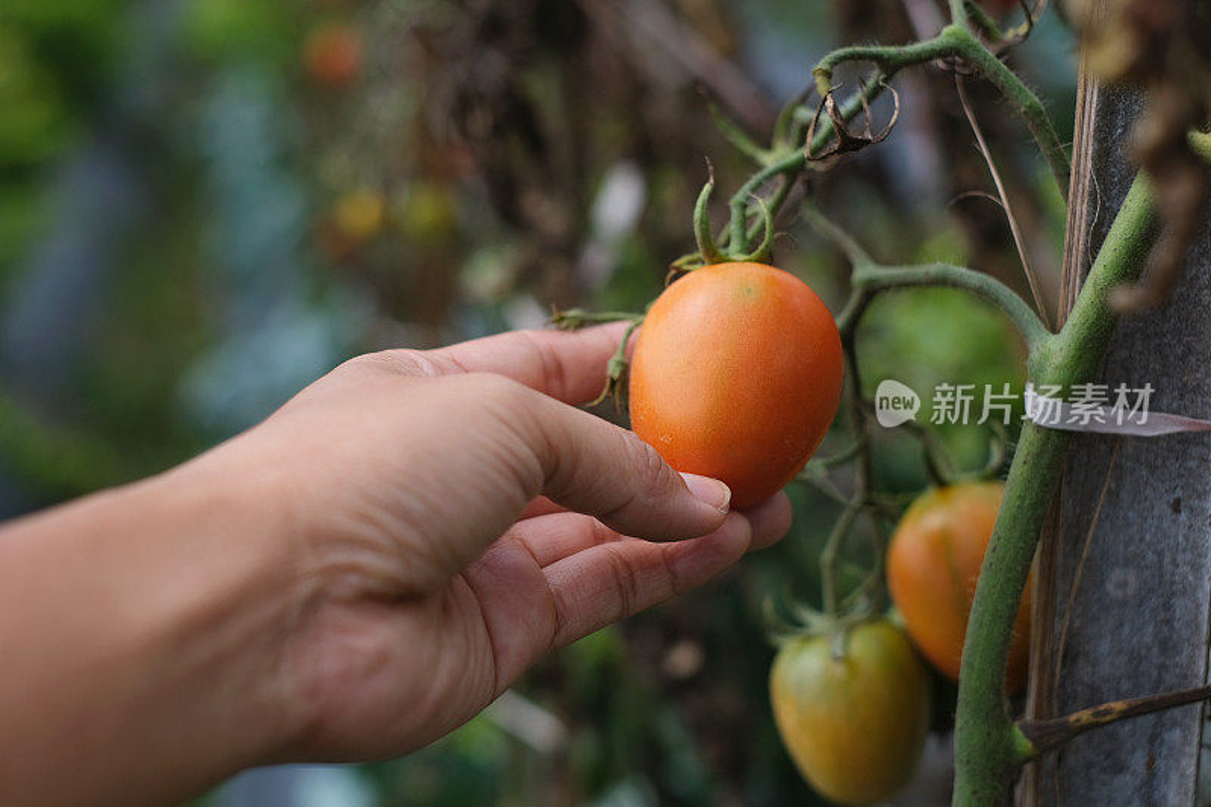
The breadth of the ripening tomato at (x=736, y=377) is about fifty-one millimetres.
